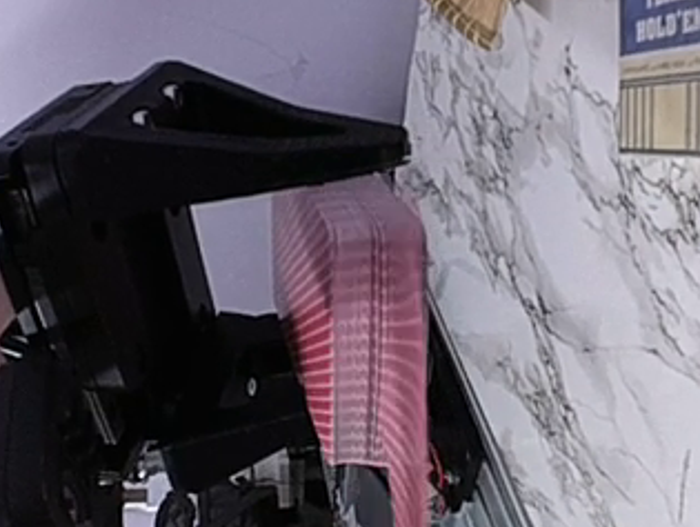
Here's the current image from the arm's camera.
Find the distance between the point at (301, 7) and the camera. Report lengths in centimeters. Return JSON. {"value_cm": 59.3}
